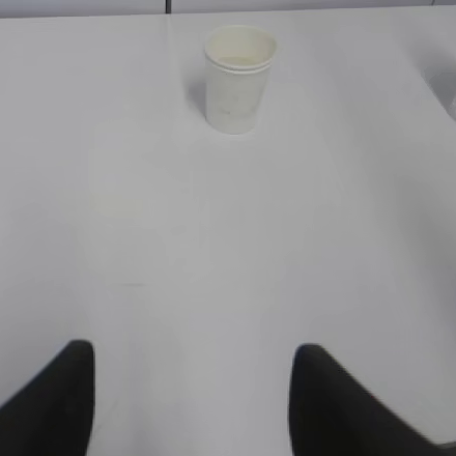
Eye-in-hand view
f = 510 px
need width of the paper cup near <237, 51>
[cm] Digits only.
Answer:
5.7
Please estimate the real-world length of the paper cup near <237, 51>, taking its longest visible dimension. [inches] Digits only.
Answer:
4.0
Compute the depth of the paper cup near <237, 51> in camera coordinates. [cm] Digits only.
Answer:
52.0
